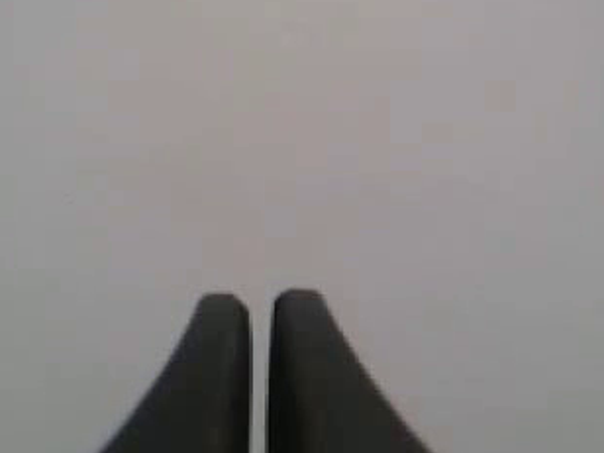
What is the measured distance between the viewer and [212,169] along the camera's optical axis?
317 millimetres

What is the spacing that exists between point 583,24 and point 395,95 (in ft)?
0.244

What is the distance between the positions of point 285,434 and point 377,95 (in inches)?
9.63

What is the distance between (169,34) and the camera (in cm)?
32.3

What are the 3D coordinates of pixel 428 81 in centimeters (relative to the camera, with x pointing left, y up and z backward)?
(-4.4, 5.0, -33.2)

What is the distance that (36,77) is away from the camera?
0.314 m

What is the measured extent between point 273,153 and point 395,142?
0.042m

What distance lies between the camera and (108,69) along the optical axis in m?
0.319

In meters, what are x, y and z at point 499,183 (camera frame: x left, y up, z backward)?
(-0.067, 0.015, -0.334)

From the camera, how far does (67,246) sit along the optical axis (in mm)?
308

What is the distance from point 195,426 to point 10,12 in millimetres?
258

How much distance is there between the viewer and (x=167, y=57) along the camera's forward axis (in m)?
0.323

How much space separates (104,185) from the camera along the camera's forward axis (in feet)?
1.020

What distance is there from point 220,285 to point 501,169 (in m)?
0.103

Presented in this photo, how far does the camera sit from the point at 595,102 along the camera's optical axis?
0.342m

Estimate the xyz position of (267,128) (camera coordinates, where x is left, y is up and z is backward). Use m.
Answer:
(0.011, 0.033, -0.322)

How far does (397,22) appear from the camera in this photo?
13.08 inches

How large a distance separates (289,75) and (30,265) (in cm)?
10.5
